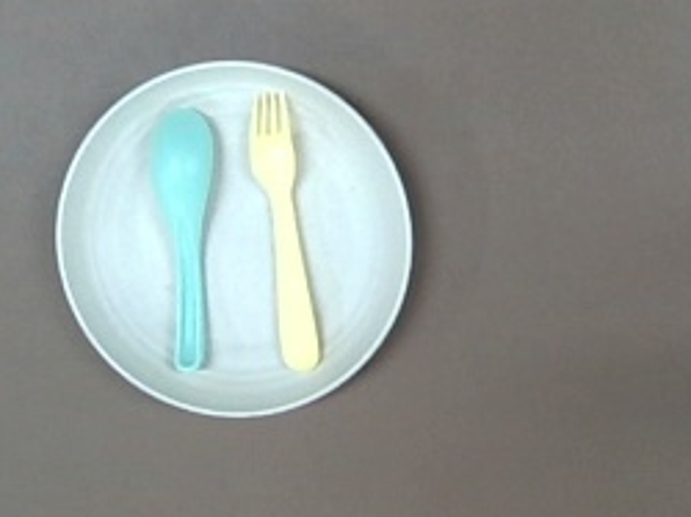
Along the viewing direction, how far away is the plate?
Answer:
approximately 61.1 cm
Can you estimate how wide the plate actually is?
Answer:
approximately 20.1 cm
